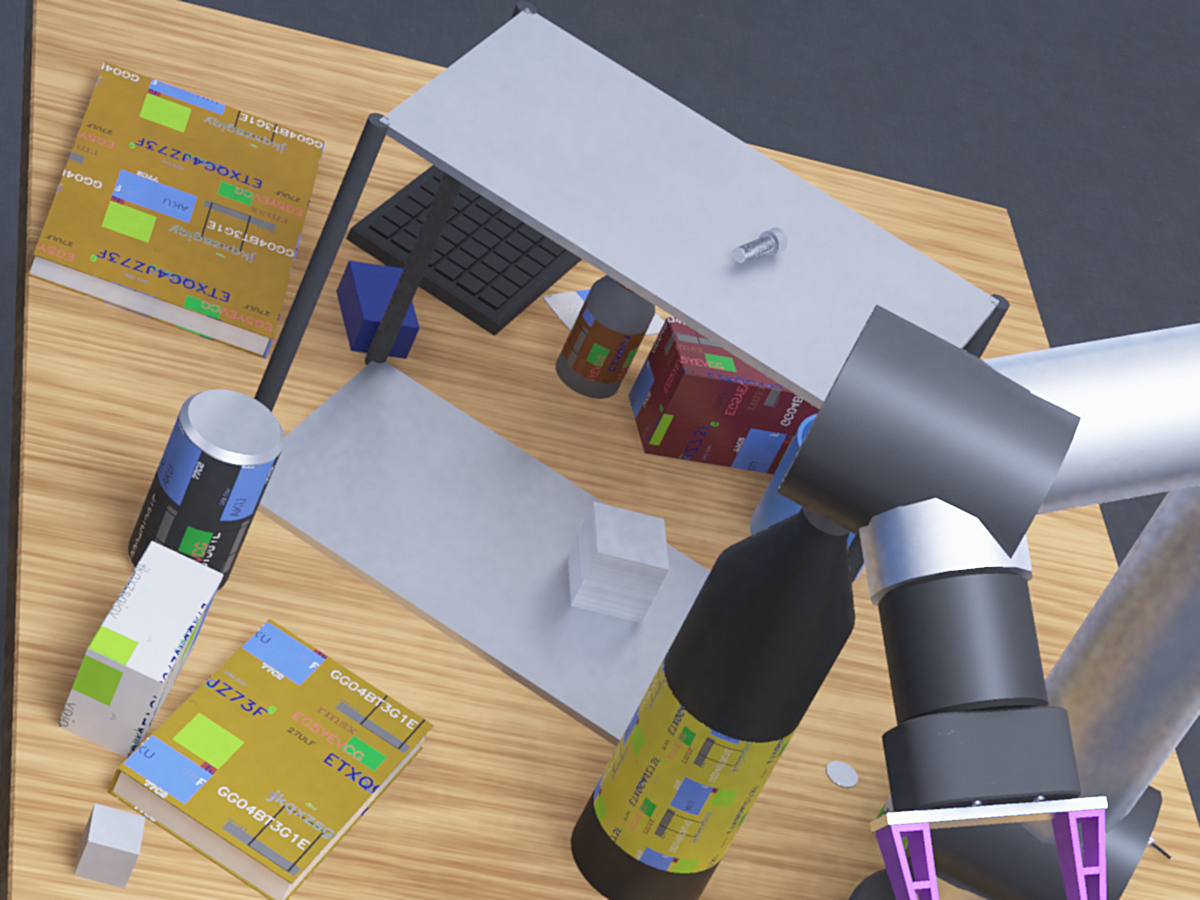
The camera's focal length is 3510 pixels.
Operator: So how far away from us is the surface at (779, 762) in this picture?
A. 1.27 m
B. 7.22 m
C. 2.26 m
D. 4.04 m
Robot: C.
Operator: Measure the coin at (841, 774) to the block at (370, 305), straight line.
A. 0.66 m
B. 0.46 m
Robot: B.
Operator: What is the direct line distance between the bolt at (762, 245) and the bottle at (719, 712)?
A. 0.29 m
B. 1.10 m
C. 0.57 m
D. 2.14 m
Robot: A.
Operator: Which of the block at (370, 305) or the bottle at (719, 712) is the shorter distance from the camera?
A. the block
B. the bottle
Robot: B.
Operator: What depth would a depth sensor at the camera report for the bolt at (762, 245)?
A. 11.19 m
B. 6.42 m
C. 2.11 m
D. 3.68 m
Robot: C.
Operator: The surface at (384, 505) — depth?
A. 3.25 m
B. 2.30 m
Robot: B.
